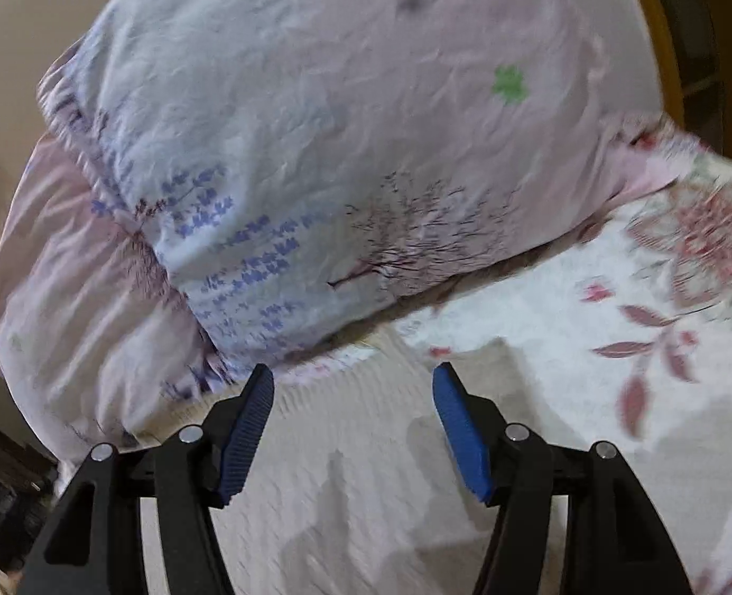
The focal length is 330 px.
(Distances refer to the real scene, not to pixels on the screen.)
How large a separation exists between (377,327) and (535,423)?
0.484ft

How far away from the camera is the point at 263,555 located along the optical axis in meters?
0.156

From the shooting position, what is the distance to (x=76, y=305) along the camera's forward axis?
216mm

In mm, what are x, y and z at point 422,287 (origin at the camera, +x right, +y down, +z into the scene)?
(42, -8, 239)

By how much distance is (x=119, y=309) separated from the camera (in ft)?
0.779

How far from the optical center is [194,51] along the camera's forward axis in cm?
13.5

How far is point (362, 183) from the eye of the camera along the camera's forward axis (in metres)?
0.182

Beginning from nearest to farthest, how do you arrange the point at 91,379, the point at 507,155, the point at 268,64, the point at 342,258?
the point at 268,64 → the point at 507,155 → the point at 342,258 → the point at 91,379

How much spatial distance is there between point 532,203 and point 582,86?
0.327ft

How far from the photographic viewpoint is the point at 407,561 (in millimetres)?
125

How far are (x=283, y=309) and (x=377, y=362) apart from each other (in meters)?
0.080

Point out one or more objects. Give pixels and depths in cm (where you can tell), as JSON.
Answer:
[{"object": "bedspread", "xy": [646, 342]}, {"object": "blue-print pillow", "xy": [329, 157], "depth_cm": 17.2}]

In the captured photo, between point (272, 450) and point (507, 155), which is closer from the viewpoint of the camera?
point (507, 155)

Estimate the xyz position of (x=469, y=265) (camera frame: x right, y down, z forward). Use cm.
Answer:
(7.3, -2.2, 22.0)

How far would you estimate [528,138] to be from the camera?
0.521ft

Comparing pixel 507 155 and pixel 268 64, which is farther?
pixel 507 155

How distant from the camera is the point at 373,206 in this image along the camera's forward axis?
0.192 metres

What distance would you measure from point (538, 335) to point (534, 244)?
7.0 cm
